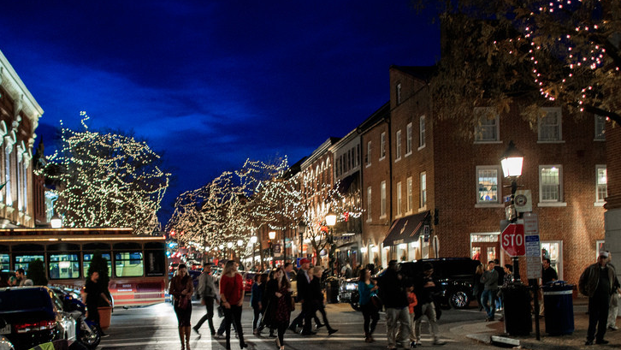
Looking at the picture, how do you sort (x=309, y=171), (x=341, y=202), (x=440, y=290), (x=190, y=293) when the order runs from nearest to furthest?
(x=190, y=293), (x=440, y=290), (x=341, y=202), (x=309, y=171)

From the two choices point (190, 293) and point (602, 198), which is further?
point (602, 198)

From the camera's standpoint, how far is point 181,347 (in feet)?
57.5

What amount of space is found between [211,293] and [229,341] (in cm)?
131

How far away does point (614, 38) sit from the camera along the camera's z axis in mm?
21890

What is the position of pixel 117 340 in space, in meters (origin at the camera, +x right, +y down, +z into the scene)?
(-4.83, 4.13, 20.74)

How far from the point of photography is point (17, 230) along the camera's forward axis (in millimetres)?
33378

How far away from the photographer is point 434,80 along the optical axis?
19.1m

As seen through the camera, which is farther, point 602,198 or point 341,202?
point 341,202

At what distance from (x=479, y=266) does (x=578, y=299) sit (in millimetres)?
8545

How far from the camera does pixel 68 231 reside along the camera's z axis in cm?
3373

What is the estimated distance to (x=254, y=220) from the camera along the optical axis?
66.8 metres

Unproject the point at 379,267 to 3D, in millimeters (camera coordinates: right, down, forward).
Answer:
(3702, 4971, 44954)

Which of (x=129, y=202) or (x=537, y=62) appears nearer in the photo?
(x=537, y=62)

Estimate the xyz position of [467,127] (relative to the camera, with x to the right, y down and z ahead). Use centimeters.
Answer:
(378, -113, 2022)

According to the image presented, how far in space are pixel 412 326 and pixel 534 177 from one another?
2160 cm

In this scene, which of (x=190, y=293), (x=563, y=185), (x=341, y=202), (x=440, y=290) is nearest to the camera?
(x=190, y=293)

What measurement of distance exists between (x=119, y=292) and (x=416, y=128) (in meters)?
17.7

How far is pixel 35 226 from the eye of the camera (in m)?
63.8

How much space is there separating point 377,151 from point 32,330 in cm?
3774

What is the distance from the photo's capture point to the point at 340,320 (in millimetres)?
26613

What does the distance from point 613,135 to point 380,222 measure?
85.5ft

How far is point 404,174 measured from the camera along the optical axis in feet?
148
